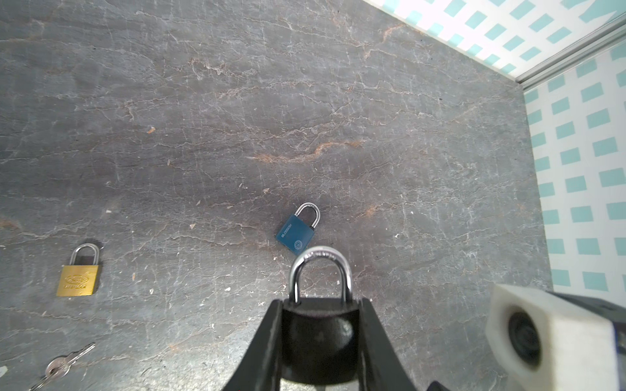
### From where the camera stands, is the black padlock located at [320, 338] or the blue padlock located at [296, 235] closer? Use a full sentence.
Of the black padlock located at [320, 338] and the blue padlock located at [296, 235], nearest the camera position is the black padlock.

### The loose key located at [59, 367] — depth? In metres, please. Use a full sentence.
From where the picture was taken, the loose key located at [59, 367] is about 0.187 m away.

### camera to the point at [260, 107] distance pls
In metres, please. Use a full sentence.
Along the camera's viewing axis, the point at [260, 107] is 0.298 m out.

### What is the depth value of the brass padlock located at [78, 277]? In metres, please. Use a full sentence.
The brass padlock located at [78, 277] has a depth from the camera of 0.195 m.

